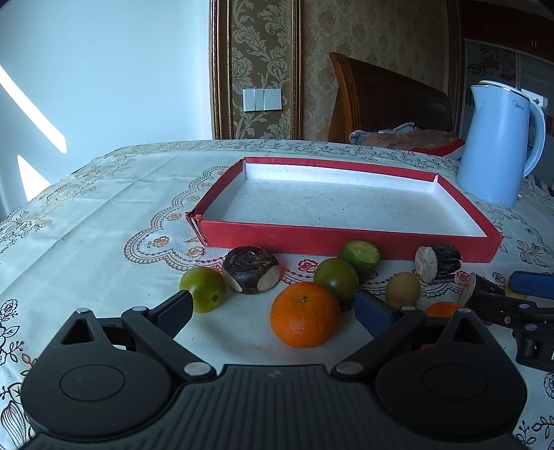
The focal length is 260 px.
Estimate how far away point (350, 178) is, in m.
0.36
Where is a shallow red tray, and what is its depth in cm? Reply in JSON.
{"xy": [346, 239], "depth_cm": 21.4}
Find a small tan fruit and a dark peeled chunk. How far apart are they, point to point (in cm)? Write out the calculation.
Small tan fruit: pixel (403, 289), depth ≈ 16.9 cm
Dark peeled chunk: pixel (251, 270), depth ≈ 18.7 cm
Offset across the image ≈ 11.2 cm
Depth offset = 18.7 − 16.9 = 1.8 cm
Total distance = √(offset across the image² + depth offset²) = √(11.2² + 1.8²) = 11.3 cm
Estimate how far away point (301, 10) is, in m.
0.82
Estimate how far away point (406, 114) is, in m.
1.46
